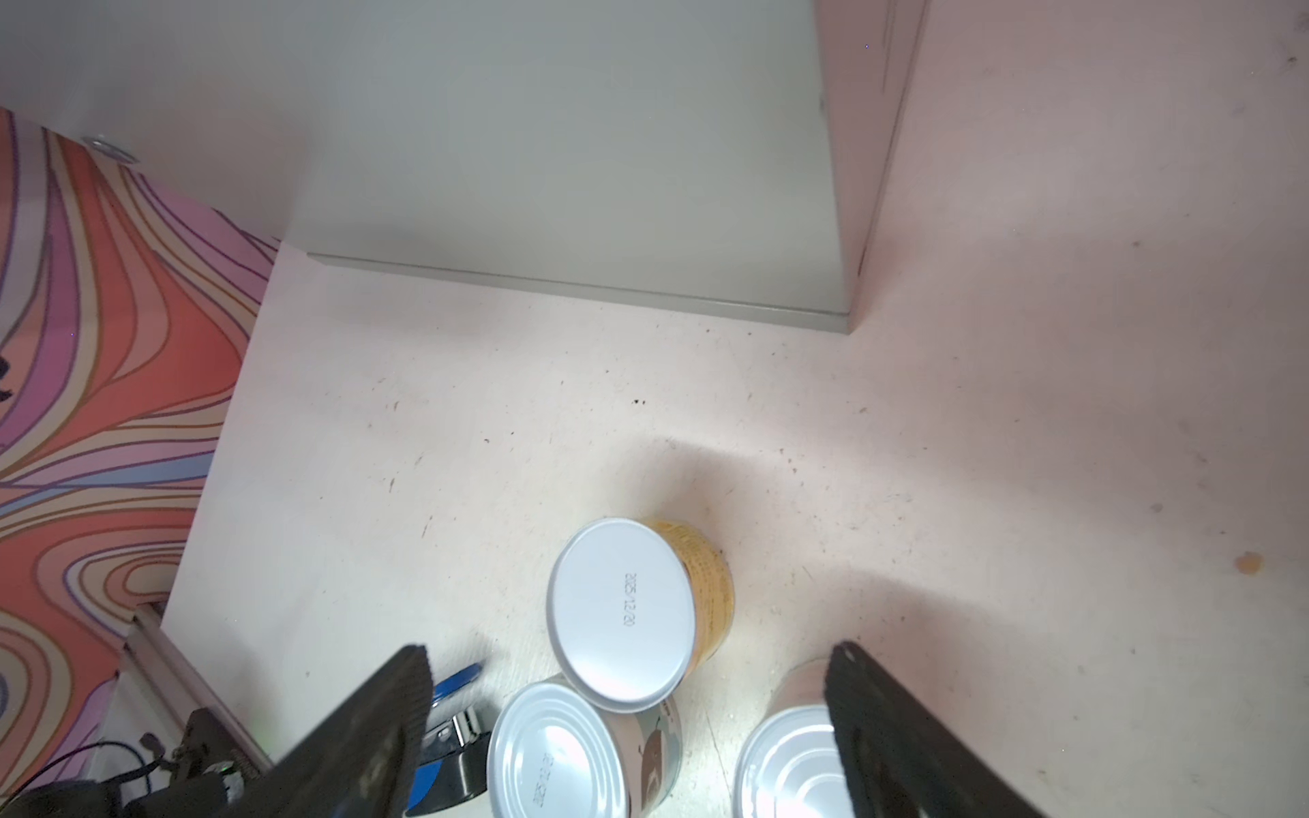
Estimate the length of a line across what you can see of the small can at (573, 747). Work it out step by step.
True size ≈ 9.3 cm
Endpoints: (489, 747), (681, 747)
Size in the image = 681 - 489 = 192 px
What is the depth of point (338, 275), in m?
0.484
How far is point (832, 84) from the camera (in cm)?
10.8
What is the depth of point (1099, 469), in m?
0.184
